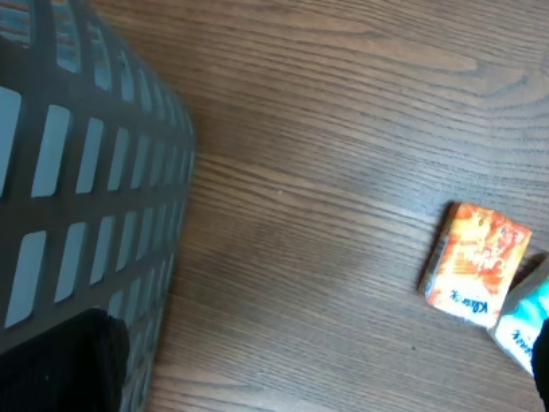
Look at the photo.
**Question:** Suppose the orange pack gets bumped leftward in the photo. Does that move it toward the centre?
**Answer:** Yes.

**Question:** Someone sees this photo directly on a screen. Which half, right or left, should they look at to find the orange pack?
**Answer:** Right.

